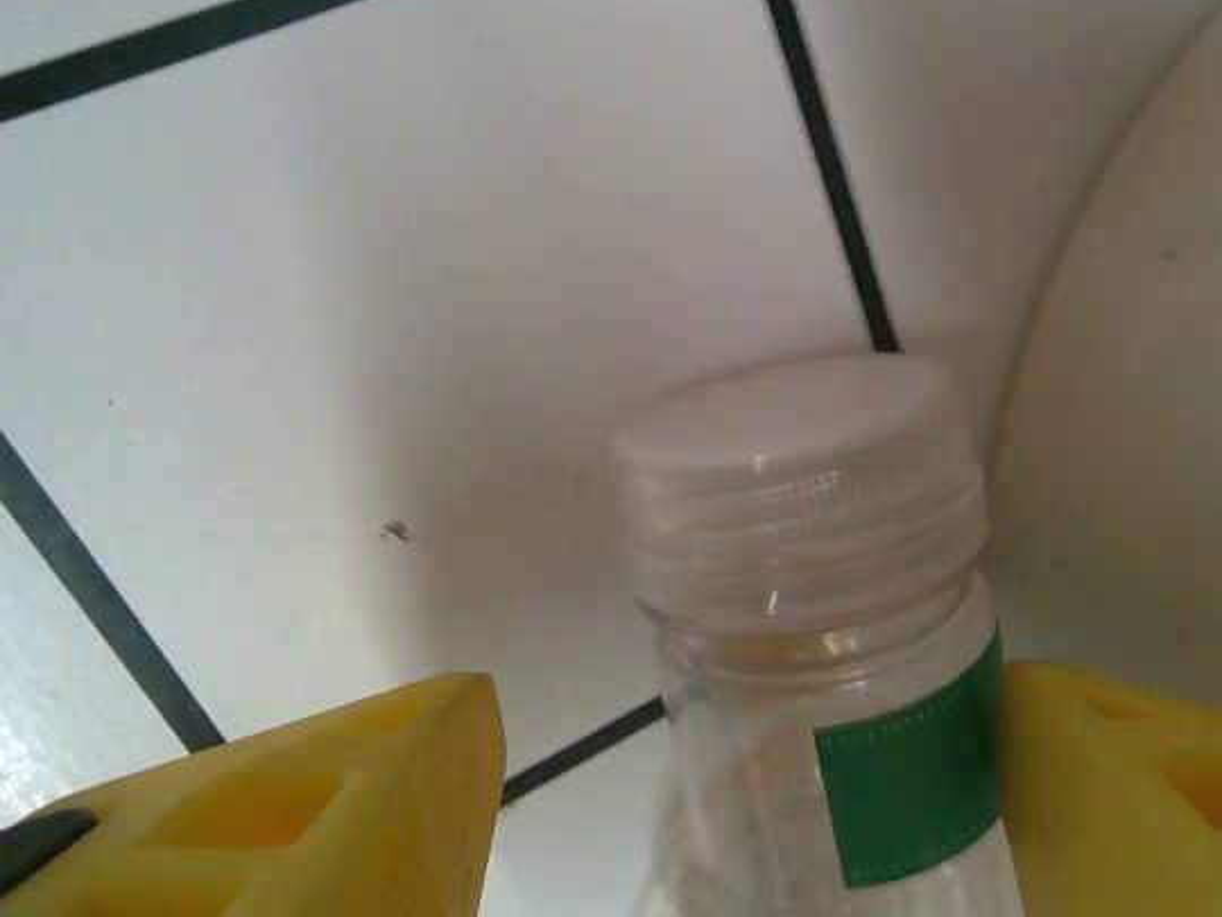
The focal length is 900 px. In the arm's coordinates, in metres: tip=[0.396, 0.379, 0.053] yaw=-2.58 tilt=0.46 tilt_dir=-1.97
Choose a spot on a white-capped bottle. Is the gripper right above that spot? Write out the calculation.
White-capped bottle: at (799, 485)
Going straight down, the gripper lands at: (743, 713)
Gap right in the image ≈ 0.009 m
Gap up in the image ≈ 0.023 m
Image right, in the arm's axes = (cos(yaw), sin(yaw)) = (cos(-2.58), sin(-2.58)) = (-0.846, -0.533)
Image up, in the arm's axes = (-sin(yaw), cos(yaw)) = (0.533, -0.846)
Move = gap right × image right + gap up × image up = 0.009 × (-0.846, -0.533) + 0.023 × (0.533, -0.846) = (0.005, -0.024) m
Target = tip + move = (0.396, 0.379) + (0.005, -0.024) = (0.401, 0.355) m
Distance to move = √(0.005² + (-0.024)²) = 0.025 m
Lined up (within 0.02 m)? 0.025 ≥ 0.02, so no
